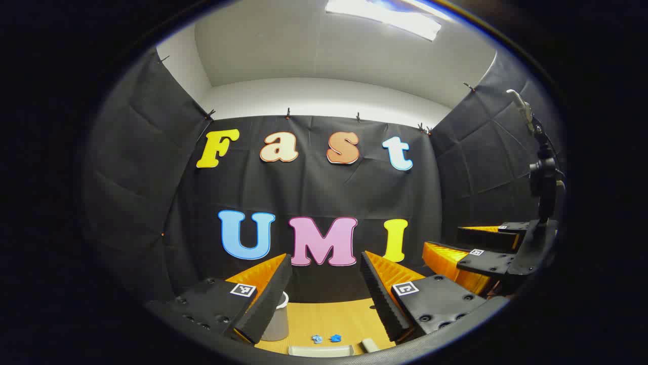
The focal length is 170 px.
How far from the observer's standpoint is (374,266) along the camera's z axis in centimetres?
10.3

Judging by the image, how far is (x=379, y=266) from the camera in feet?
0.335

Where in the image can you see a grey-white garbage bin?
[277,319]

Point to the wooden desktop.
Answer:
[329, 316]

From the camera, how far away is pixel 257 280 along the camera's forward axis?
8.2 centimetres

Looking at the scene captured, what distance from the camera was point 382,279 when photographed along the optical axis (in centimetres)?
8.2
